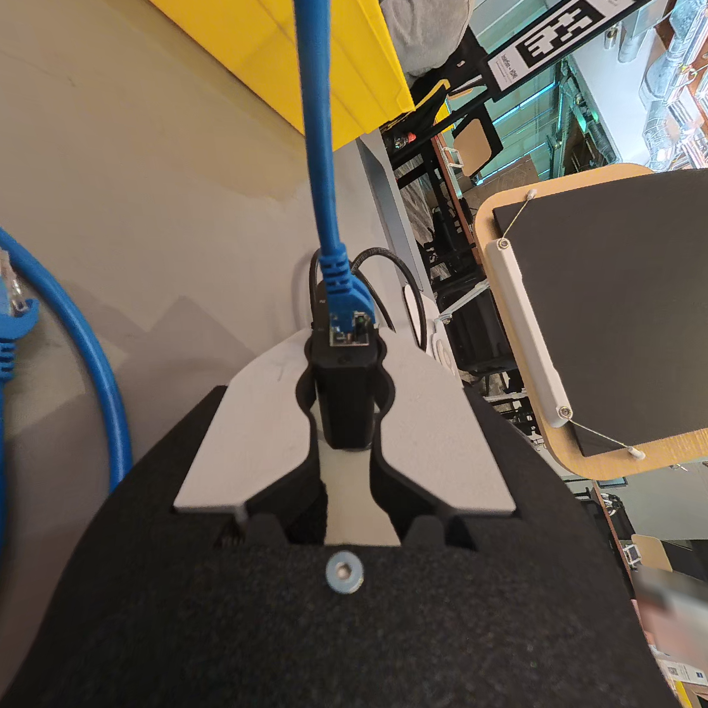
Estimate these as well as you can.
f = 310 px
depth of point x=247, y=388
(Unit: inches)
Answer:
About 3.6 inches
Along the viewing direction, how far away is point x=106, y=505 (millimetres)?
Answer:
About 61 millimetres
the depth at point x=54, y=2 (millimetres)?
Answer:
About 138 millimetres
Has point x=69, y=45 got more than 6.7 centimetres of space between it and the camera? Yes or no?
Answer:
Yes
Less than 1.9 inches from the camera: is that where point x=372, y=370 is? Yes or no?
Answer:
No
